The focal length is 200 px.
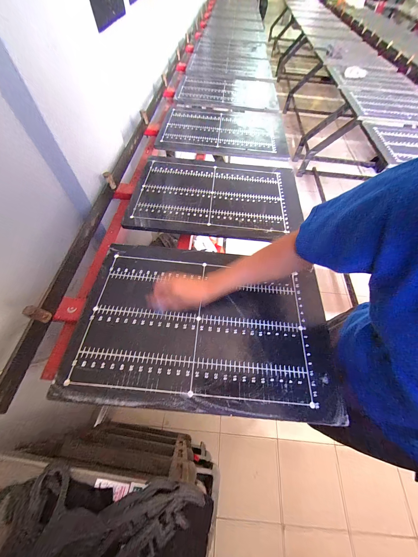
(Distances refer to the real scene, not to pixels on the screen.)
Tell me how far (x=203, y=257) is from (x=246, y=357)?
11.63 inches

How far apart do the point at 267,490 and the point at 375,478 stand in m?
0.63

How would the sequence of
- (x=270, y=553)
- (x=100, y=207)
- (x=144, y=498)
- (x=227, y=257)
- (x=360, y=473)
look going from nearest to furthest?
1. (x=144, y=498)
2. (x=227, y=257)
3. (x=100, y=207)
4. (x=270, y=553)
5. (x=360, y=473)

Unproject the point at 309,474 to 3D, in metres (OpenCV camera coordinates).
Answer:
(0.573, 1.113, 1.131)

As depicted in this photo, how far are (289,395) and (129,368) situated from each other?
341 mm

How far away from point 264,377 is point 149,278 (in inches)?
14.53

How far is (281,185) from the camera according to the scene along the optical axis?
78.8 cm

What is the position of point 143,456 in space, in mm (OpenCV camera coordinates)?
(-180, 489, 547)

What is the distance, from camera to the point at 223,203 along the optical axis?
714mm

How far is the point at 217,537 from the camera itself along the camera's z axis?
35.17 inches

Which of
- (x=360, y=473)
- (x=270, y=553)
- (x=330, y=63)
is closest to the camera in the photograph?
(x=270, y=553)

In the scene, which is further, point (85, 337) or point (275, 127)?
point (275, 127)

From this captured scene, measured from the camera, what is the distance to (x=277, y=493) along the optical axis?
1.05m

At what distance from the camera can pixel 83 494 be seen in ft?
1.11

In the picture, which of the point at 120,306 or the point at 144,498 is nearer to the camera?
the point at 144,498

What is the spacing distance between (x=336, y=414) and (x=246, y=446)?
3.529 feet

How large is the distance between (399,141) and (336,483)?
1878 millimetres

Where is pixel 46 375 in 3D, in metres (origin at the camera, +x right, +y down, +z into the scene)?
(-0.367, 0.218, 0.449)

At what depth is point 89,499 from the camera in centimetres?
33.5

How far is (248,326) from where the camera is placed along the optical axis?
1.588 feet

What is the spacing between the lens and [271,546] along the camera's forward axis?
914 millimetres

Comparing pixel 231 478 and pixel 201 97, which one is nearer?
pixel 231 478

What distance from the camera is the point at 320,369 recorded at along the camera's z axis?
0.44 metres
